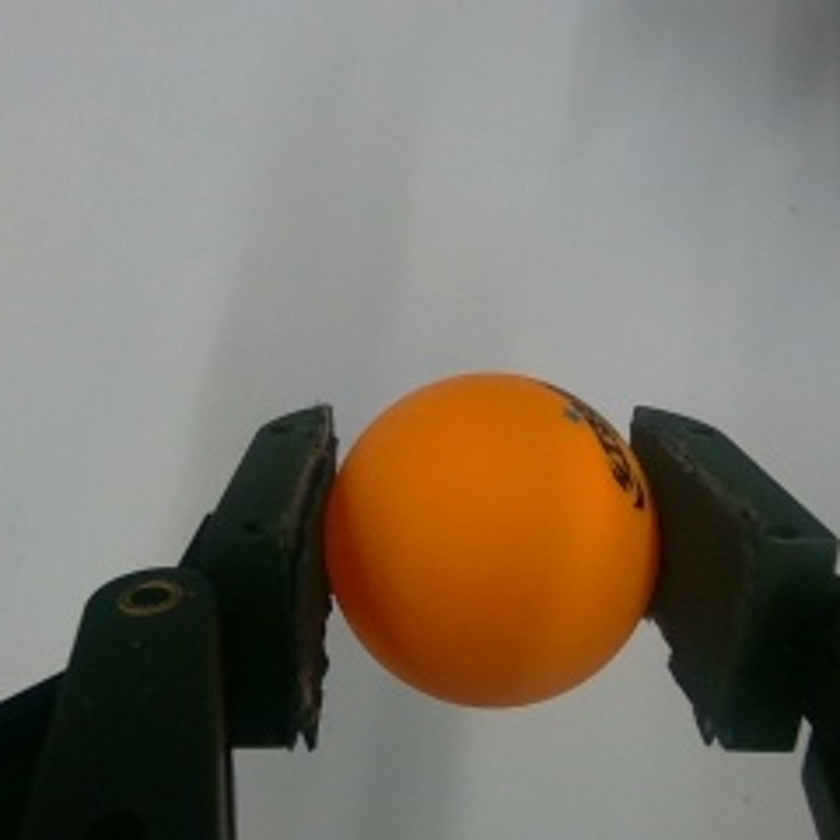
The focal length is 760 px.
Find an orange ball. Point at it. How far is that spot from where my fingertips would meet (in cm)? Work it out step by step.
Where the fingertips would meet: pixel (481, 470), depth ≈ 11.4 cm
Orange ball: pixel (491, 526), depth ≈ 7.0 cm
Forward = object depth - fingertip depth = 7.0 - 11.4 = -4.4 cm
Right of the fingertips ≈ -0.3 cm
Down from the fingertips ≈ 0.2 cm
Total distance = √(forward² + right² + down²) = √((-4.4)² + (-0.3)² + 0.2²) = 4.4 cm
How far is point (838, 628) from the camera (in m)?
0.062
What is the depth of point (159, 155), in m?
0.329
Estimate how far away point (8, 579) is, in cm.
29.3
